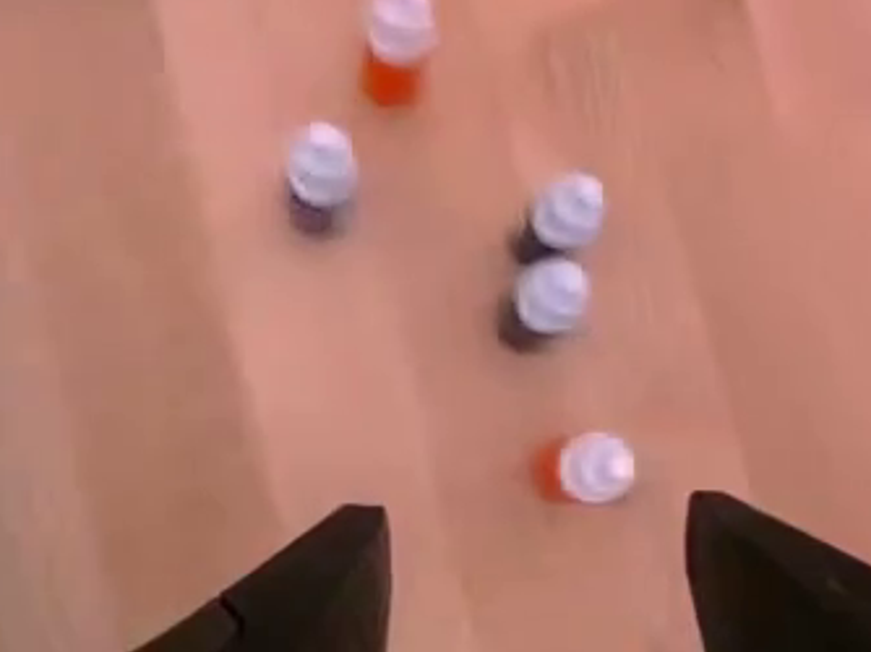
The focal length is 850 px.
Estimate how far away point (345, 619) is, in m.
0.077
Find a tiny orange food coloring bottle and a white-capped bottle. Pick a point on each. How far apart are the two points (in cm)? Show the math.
Tiny orange food coloring bottle: at (400, 35), depth ≈ 21.9 cm
White-capped bottle: at (569, 207), depth ≈ 21.6 cm
Offset in the image plane ≈ 6.3 cm
Depth offset = 21.9 - 21.6 = 0.3 cm
Total distance = √(offset in the image plane² + depth offset²) = √(6.3² + 0.3²) = 6.3 cm
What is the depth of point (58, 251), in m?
0.233
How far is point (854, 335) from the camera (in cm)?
26.7
